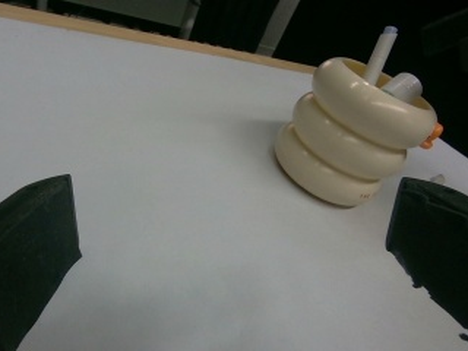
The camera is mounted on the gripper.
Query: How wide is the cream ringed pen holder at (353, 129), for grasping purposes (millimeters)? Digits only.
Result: 98
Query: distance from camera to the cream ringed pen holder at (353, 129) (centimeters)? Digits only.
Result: 23.7
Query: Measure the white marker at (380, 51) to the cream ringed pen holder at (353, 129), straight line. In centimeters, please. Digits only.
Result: 8.0
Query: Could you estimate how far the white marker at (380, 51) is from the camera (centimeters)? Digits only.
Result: 26.0
